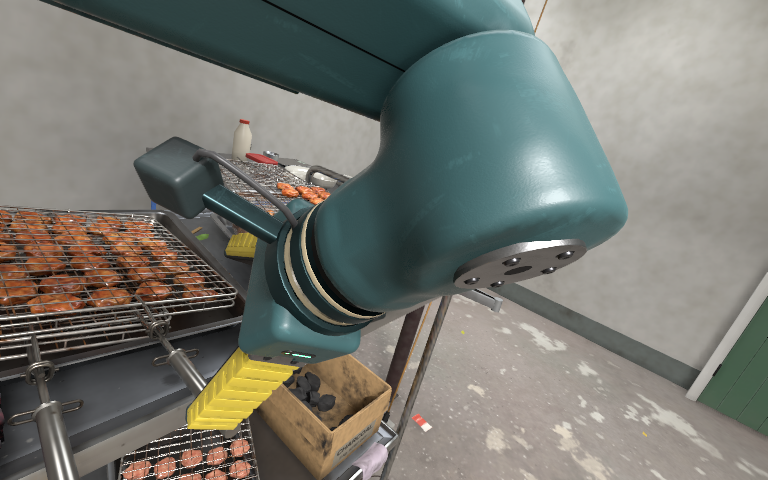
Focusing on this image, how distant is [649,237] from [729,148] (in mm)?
657

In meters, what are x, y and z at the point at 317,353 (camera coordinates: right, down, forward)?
(-0.034, 0.059, 0.185)

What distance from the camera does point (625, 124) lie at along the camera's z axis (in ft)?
7.968

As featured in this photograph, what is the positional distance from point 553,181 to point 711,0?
309.9 centimetres

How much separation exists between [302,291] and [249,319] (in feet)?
0.144

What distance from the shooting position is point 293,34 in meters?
0.105

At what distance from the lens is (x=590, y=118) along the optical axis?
254.7 cm

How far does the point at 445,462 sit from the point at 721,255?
216.0cm

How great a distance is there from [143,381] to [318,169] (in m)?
0.734

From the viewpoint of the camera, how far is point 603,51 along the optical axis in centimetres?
245.6

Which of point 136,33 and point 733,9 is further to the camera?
point 733,9

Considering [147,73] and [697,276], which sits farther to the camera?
[697,276]

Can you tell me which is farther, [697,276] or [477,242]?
[697,276]

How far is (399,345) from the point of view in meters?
1.564

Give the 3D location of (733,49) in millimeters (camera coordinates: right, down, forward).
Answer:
(2031, -1107, 2079)

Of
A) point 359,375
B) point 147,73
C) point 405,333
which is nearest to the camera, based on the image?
point 359,375

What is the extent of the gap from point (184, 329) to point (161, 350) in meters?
0.037

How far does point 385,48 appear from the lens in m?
0.115

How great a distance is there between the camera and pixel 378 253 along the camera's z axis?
0.128 meters

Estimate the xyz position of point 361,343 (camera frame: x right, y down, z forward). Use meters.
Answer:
(-0.124, 0.572, 1.978)

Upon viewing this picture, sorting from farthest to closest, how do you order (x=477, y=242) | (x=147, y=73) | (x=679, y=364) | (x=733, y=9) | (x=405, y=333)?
(x=679, y=364) → (x=733, y=9) → (x=147, y=73) → (x=405, y=333) → (x=477, y=242)

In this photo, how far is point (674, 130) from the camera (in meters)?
2.279

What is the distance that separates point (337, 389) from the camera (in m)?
1.063
